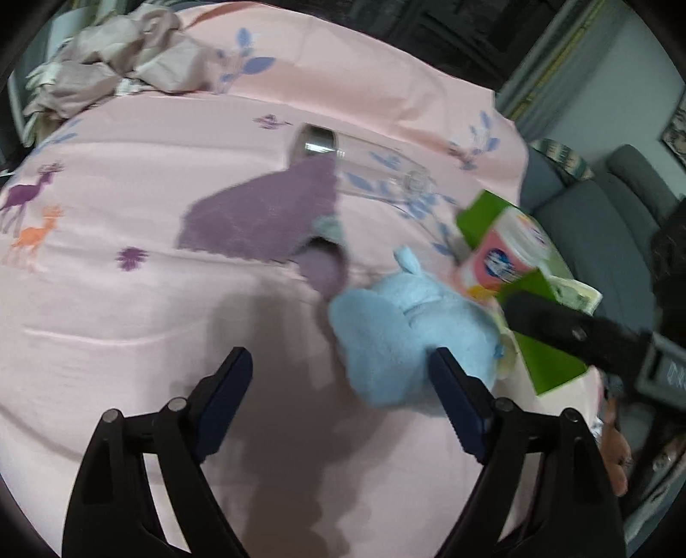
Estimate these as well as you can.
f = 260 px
Please report the distance between the lens and pixel [459, 361]. Report lengths in centimetres. Roughly is fine. Spell it out.
eleven centimetres
What distance is pixel [159, 336] from the camera at, in centimetres? Roughly is fine. Spell it out.
thirteen centimetres
the depth at pixel [567, 259], in centimetres? Roughly is fine. Spell it out.
sixty-two centimetres
Find which of pixel [135, 209] and pixel [492, 449] lies farther from the camera.
pixel [135, 209]
